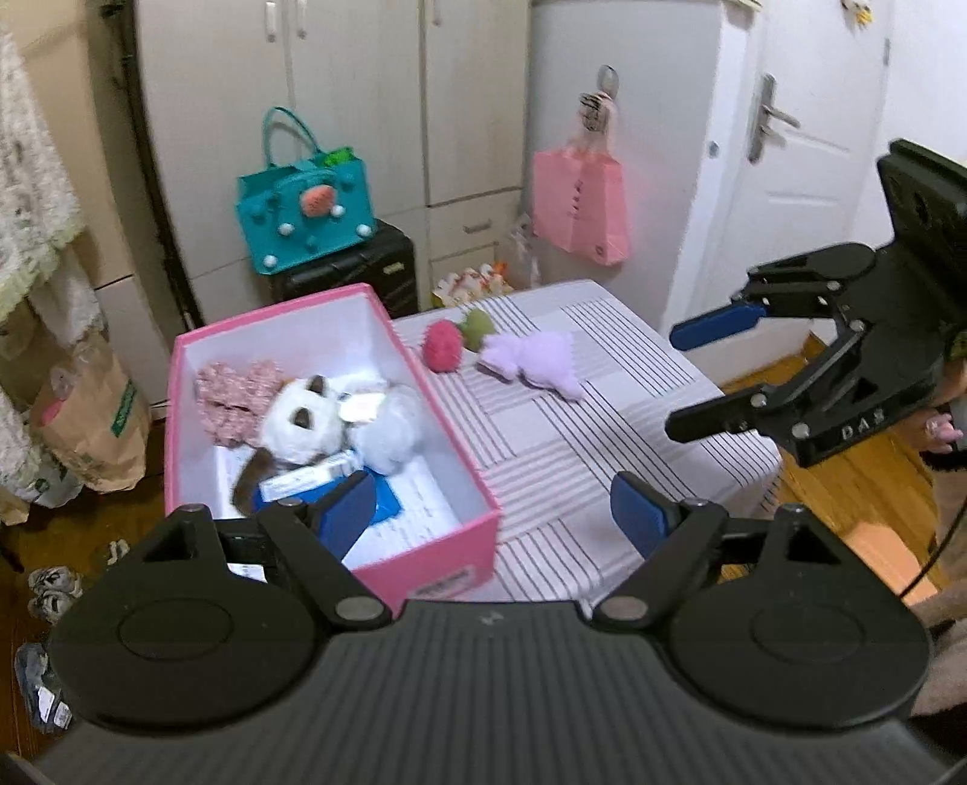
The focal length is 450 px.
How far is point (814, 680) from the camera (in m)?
0.036
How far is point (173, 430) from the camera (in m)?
0.281
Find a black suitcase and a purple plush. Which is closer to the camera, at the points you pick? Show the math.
Black suitcase: at (384, 262), depth ≈ 102.5 cm
Purple plush: at (538, 355), depth ≈ 48.0 cm
Comparison: 48.0 < 102.5
Answer: purple plush
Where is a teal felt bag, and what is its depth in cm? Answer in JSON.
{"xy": [303, 211], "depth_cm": 84.2}
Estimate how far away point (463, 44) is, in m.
0.981
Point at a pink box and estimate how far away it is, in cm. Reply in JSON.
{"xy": [337, 333], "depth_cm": 44.6}
